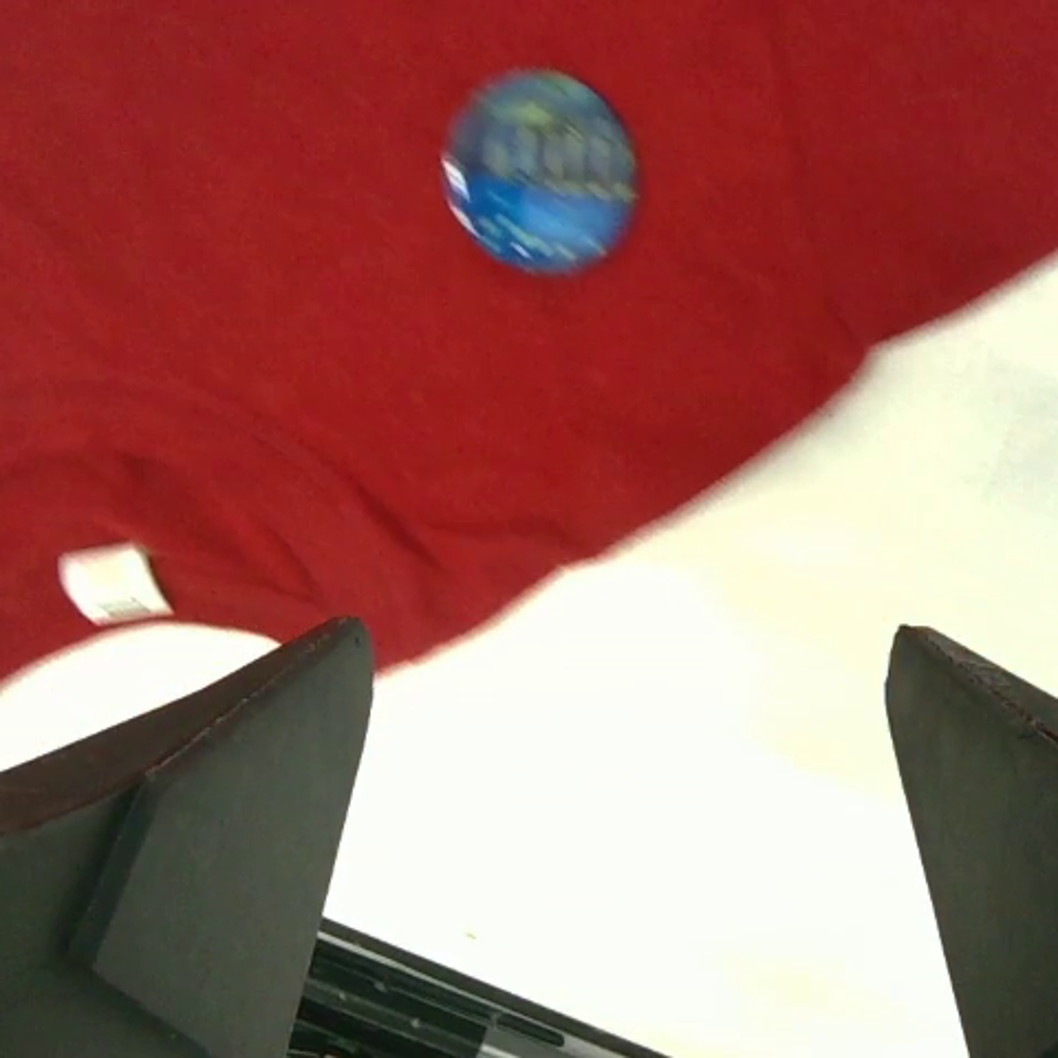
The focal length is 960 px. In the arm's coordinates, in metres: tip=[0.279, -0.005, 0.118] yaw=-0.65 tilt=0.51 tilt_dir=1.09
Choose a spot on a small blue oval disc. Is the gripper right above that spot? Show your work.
Small blue oval disc: at (538, 153)
Where the gripper would land: (671, 447)
Gap right in the picture: about -0.031 m
Gap up in the picture: about 0.072 m
Picture right, in the arm's axes = (cos(yaw), sin(yaw)) = (cos(-0.65), sin(-0.65)) = (0.796, -0.605)
Picture up, in the arm's axes = (-sin(yaw), cos(yaw)) = (0.605, 0.796)
Move = gap right * picture right + gap up * picture up = -0.031 * (0.796, -0.605) + 0.072 * (0.605, 0.796) = (0.019, 0.076) m
Target = tip + move = (0.279, -0.005) + (0.019, 0.076) = (0.298, 0.071) m
Length of the move = sqrt(0.019^2 + 0.076^2) = 0.078 m
Lined up (within 0.02 m)? 0.078 >= 0.02, so no
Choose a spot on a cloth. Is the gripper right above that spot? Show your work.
Cloth: at (258, 386)
Where the gripper would land: (671, 447)
Gap right in the picture: about -0.108 m
Gap up in the picture: about 0.015 m
Picture right, in the arm's axes = (cos(yaw), sin(yaw)) = (cos(-0.65), sin(-0.65)) = (0.796, -0.605)
Picture up, in the arm's axes = (-sin(yaw), cos(yaw)) = (0.605, 0.796)
Move = gap right * picture right + gap up * picture up = -0.108 * (0.796, -0.605) + 0.015 * (0.605, 0.796) = (-0.077, 0.077) m
Target = tip + move = (0.279, -0.005) + (-0.077, 0.077) = (0.202, 0.072) m
Length of the move = sqrt((-0.077)^2 + 0.077^2) = 0.109 m
Lined up (within 0.02 m)? 0.109 >= 0.02, so no
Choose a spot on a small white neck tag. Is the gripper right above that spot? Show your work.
Small white neck tag: at (111, 585)
Where the gripper would land: (671, 447)
Gap right in the picture: about -0.163 m
Gap up in the picture: about -0.046 m
Picture right, in the arm's axes = (cos(yaw), sin(yaw)) = (cos(-0.65), sin(-0.65)) = (0.796, -0.605)
Picture up, in the arm's axes = (-sin(yaw), cos(yaw)) = (0.605, 0.796)
Move = gap right * picture right + gap up * picture up = -0.163 * (0.796, -0.605) + (-0.046) * (0.605, 0.796) = (-0.158, 0.062) m
Target = tip + move = (0.279, -0.005) + (-0.158, 0.062) = (0.121, 0.057) m
Length of the move = sqrt((-0.158)^2 + 0.062^2) = 0.170 m
Lined up (within 0.02 m)? 0.170 >= 0.02, so no
